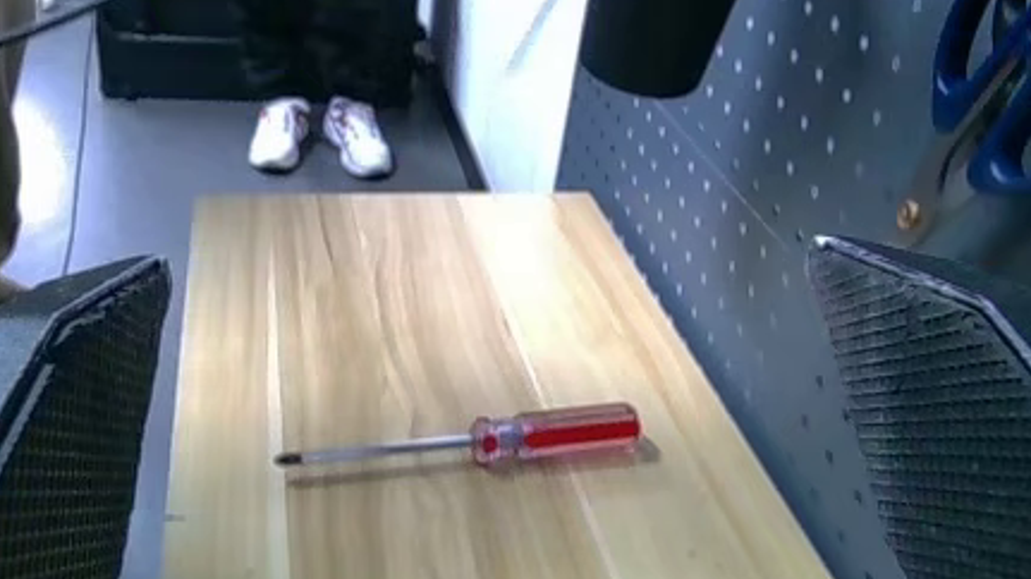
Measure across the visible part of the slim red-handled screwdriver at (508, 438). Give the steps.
Real span ≈ 17.1 cm
Edges: (283, 466), (637, 423)
Span in the image = √((637 - 283)² + (466 - 423)²) = 357 px
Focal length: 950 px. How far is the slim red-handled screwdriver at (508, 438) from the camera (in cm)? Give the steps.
Distance = focal length × real span / span in the image = 950 × 17.1 / 357 = 45.5 cm
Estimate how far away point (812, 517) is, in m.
0.44
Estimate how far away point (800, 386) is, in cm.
45.1
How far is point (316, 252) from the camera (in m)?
0.61
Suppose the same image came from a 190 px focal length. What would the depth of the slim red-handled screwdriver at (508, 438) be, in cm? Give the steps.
Distance = focal length × real span / span in the image = 190 × 17.1 / 357 = 9.1 cm
